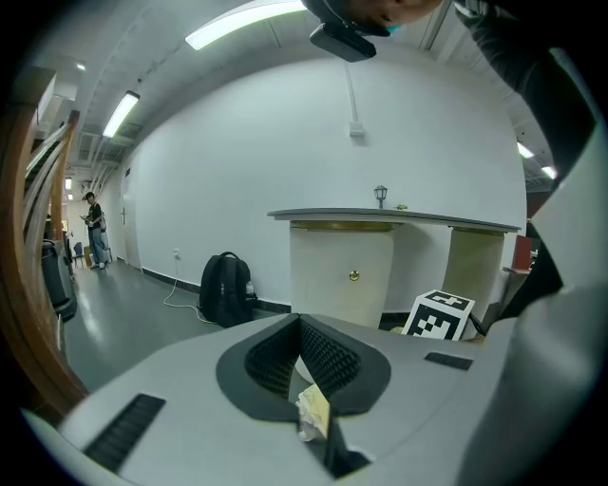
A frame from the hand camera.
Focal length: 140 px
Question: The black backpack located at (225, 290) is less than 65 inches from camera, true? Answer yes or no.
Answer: Yes.

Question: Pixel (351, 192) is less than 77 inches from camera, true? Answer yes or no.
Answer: Yes.

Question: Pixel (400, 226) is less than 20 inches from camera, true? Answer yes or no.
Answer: No.

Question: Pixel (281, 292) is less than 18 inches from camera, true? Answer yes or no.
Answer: No.

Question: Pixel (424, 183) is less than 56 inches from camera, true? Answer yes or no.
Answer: Yes.

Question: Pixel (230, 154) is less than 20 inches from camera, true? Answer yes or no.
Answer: No.

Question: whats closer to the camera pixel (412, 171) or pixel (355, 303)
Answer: pixel (355, 303)

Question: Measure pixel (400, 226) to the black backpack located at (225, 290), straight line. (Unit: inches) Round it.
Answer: 48

